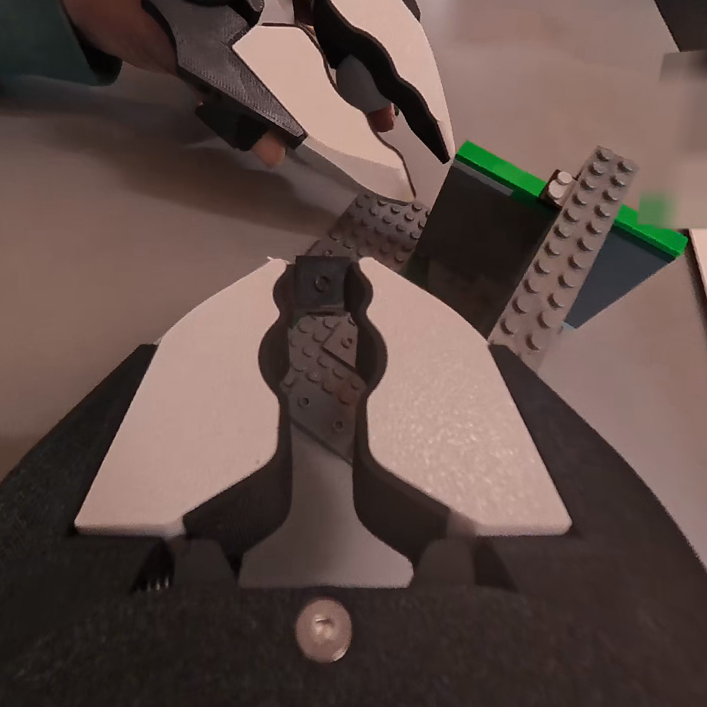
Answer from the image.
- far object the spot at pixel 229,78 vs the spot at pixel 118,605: The spot at pixel 229,78
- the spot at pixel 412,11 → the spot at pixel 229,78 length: 8.1cm
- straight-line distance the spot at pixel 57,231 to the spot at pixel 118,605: 22.0cm
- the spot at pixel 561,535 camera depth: 6.8cm
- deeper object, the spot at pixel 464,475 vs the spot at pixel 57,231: The spot at pixel 57,231
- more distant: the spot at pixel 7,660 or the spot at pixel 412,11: The spot at pixel 412,11
